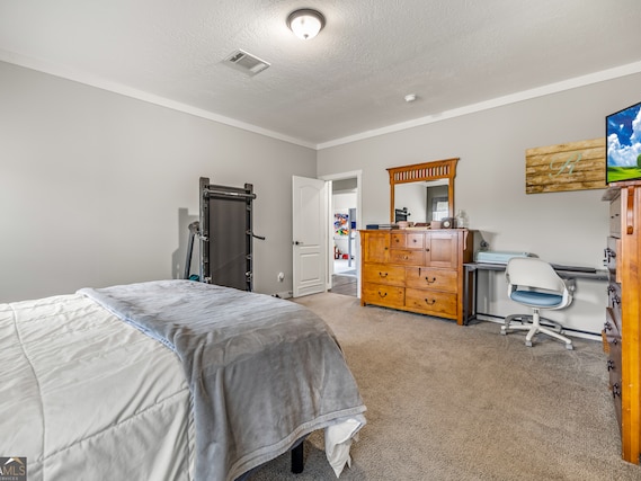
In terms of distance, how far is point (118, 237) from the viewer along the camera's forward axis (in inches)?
124

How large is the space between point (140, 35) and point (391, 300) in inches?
150

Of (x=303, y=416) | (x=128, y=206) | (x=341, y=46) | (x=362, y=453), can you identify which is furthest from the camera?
(x=128, y=206)

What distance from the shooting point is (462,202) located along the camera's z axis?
3.98 meters

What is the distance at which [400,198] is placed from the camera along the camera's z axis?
14.8 feet

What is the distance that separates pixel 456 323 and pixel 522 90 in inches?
107

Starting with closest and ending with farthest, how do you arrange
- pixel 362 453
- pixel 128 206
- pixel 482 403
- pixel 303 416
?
pixel 303 416, pixel 362 453, pixel 482 403, pixel 128 206

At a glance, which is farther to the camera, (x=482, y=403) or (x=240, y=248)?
(x=240, y=248)

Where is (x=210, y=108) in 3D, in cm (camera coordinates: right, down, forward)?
(-139, -166, 383)

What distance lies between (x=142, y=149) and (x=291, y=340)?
314cm

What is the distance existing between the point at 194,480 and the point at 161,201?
3.19 meters

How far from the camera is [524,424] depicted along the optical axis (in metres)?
1.78

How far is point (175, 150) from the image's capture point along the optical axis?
362 centimetres

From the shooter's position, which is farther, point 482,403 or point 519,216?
point 519,216

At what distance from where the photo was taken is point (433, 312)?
3.74 m

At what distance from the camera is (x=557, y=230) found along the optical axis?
130 inches

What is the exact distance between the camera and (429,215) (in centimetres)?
421

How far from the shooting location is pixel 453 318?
3.62 meters

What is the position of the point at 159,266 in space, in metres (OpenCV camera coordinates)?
(-1.85, 0.30, 3.46)

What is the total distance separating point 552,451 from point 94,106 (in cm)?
442

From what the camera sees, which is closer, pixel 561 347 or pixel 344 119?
pixel 561 347

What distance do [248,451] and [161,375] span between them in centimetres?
41

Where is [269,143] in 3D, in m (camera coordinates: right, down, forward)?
(-0.79, -1.50, 4.73)
